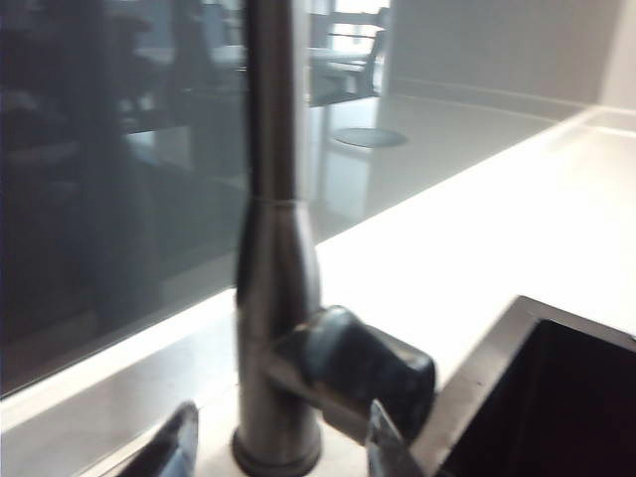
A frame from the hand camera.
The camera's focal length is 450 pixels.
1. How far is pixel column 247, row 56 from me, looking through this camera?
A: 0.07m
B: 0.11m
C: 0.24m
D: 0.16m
D
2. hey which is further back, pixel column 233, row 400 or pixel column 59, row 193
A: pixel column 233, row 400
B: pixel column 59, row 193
A
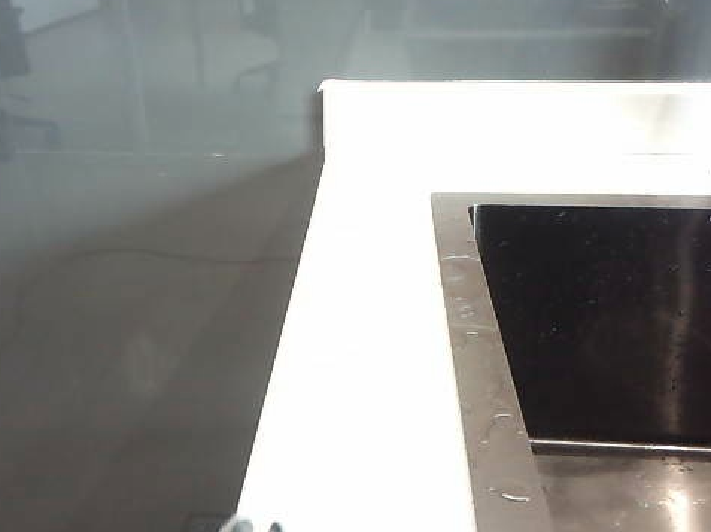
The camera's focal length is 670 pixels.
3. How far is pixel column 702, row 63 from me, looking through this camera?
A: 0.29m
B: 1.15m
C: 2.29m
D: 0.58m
D
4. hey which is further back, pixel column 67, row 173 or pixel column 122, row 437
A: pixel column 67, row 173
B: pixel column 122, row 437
B
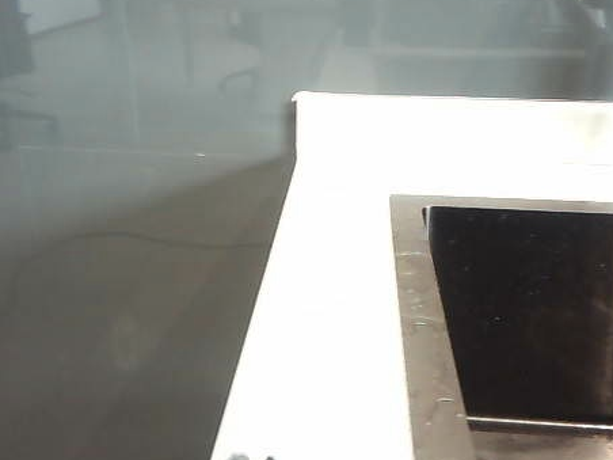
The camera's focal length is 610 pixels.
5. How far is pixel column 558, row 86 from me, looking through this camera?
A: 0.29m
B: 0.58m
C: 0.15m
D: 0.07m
B
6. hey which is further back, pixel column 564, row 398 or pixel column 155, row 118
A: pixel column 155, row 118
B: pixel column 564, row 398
A
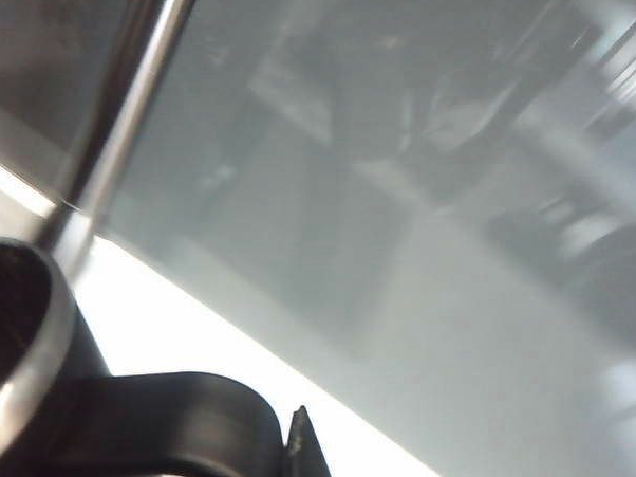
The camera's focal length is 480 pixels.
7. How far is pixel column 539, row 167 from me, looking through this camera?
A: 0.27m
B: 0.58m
A
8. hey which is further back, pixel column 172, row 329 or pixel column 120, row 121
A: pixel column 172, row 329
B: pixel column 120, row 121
A
